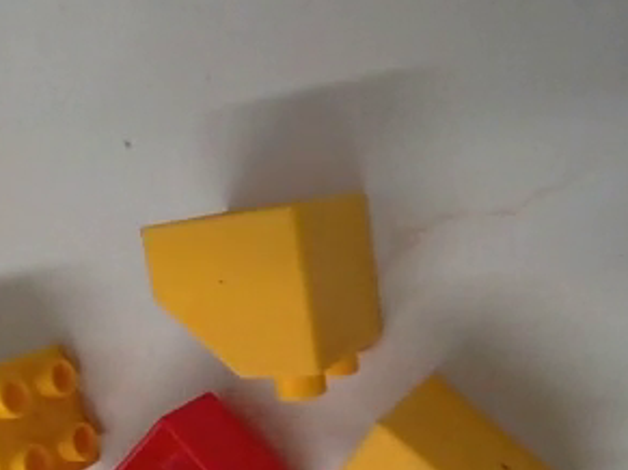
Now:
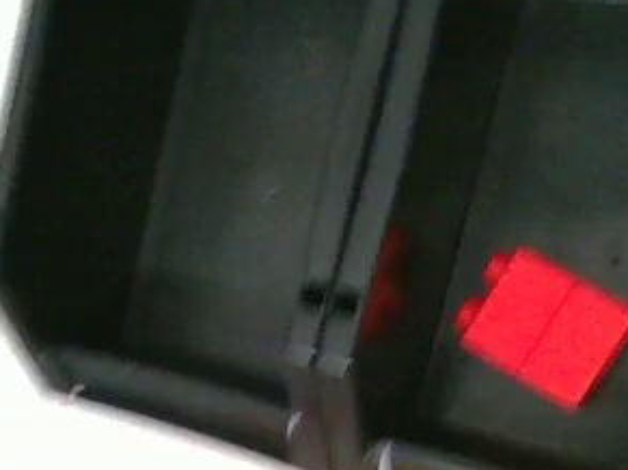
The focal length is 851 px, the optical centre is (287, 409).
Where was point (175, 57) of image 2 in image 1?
out of view
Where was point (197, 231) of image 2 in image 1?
out of view
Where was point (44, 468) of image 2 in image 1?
out of view
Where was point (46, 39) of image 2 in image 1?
out of view
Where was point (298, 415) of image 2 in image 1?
out of view
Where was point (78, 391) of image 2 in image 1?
out of view
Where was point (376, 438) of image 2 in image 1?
out of view
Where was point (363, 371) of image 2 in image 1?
out of view
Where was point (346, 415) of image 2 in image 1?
out of view
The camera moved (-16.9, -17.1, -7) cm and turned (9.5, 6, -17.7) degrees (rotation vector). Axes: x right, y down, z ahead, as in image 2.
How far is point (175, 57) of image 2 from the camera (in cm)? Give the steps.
Same point in image 1: out of view, so can't triangulate
Depth by eye ≈ 31.5 cm
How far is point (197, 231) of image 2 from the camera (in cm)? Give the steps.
Same point in image 1: out of view, so can't triangulate
Depth by eye ≈ 32.0 cm
